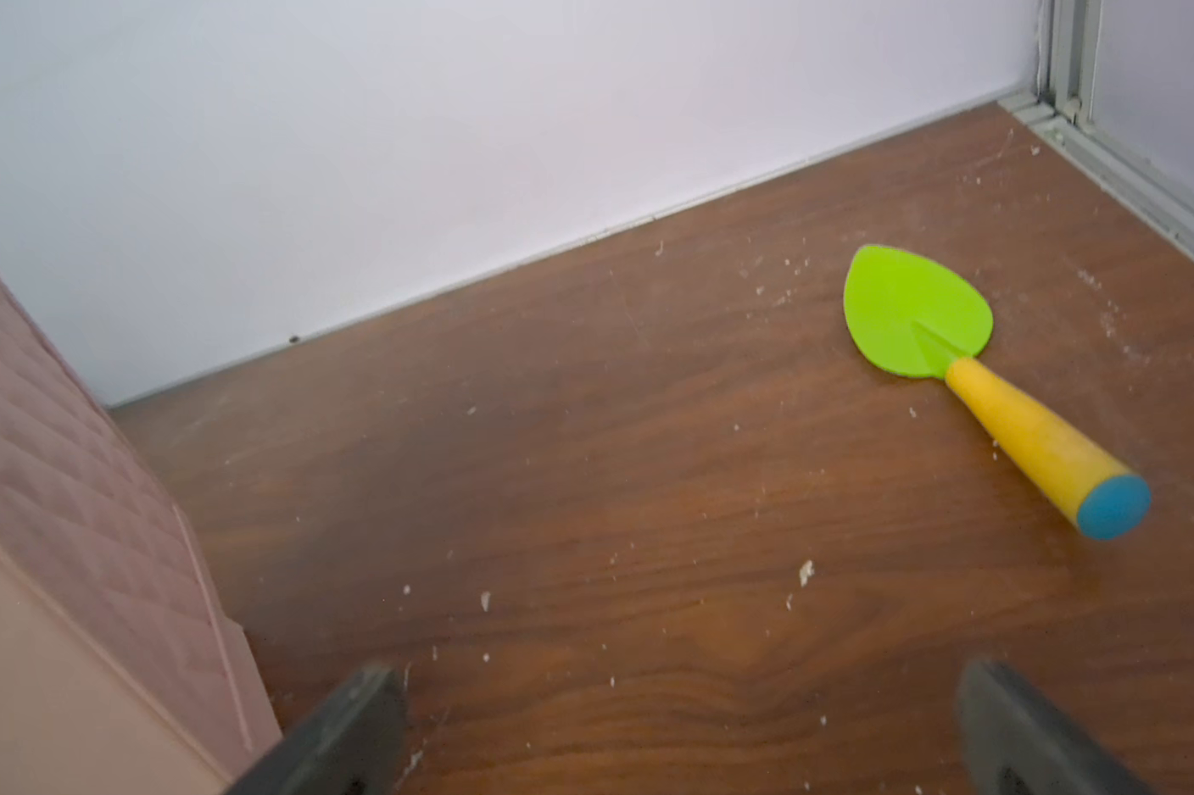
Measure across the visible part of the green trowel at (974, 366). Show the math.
Physical size ≈ 20.5 cm
Edges: (850, 266), (1148, 507)
Size in the image = √((1148 − 850)² + (507 − 266)²) = 383 px
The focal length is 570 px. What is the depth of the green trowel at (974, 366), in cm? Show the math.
Distance from the camera = focal length × physical size / size in the image = 570 × 20.5 / 383 = 30.5 cm
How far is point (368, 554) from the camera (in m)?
0.366
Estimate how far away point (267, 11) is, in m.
0.484
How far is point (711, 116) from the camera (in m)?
0.525
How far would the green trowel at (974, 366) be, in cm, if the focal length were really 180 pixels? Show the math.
Distance from the camera = focal length × physical size / size in the image = 180 × 20.5 / 383 = 9.6 cm
